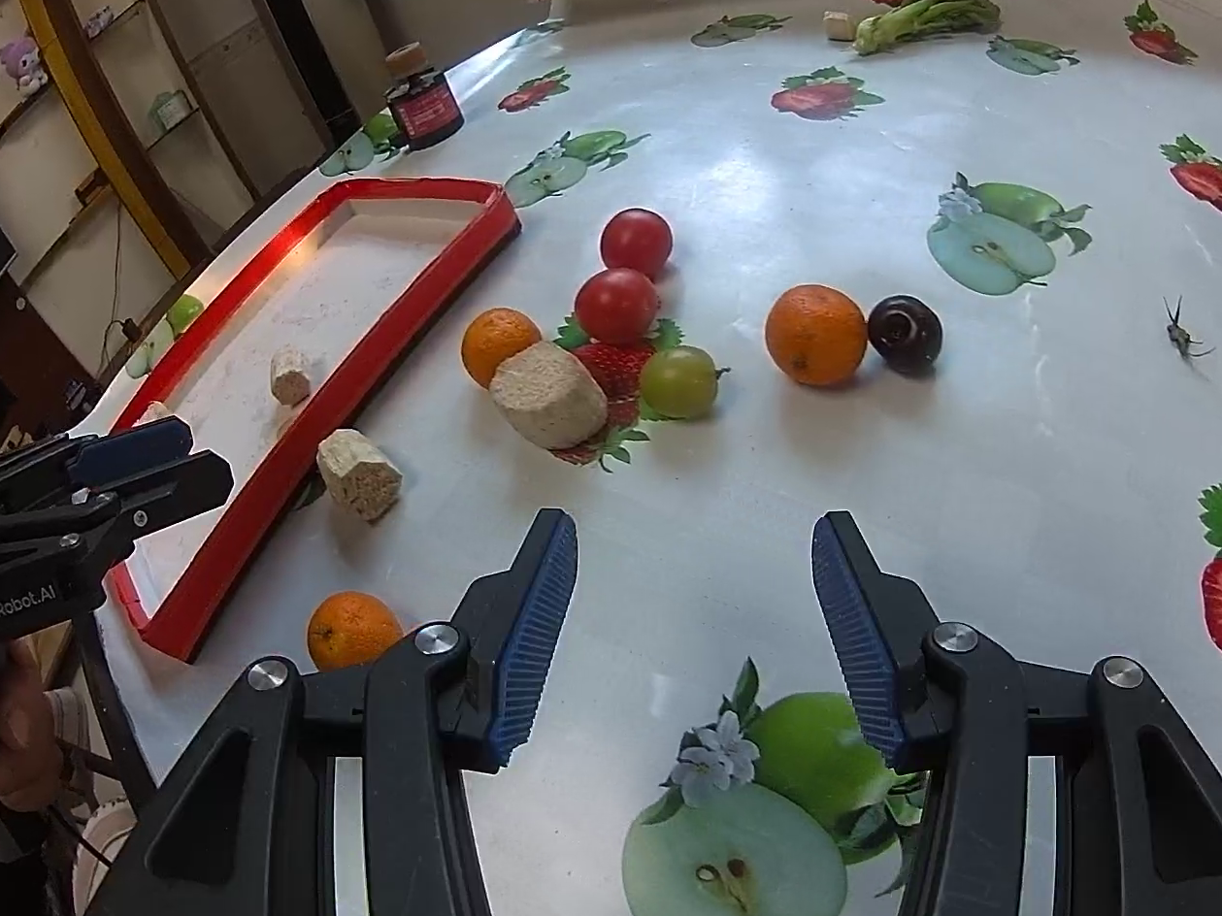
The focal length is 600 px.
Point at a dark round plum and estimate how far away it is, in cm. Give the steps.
Position in the image: (904, 330)
Edge pixels: (880, 302), (931, 363)
Span in the image = sqrt((931 - 880)^2 + (363 - 302)^2) = 80 px
Actual span: about 2.8 cm
Depth = focal length * actual span / span in the image = 600 * 2.8 / 80 = 21.0 cm
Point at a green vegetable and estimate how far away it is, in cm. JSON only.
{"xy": [952, 6], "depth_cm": 39.7}
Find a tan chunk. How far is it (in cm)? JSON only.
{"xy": [359, 474], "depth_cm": 20.2}
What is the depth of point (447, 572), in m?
0.19
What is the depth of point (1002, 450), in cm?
17.8
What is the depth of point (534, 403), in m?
0.20
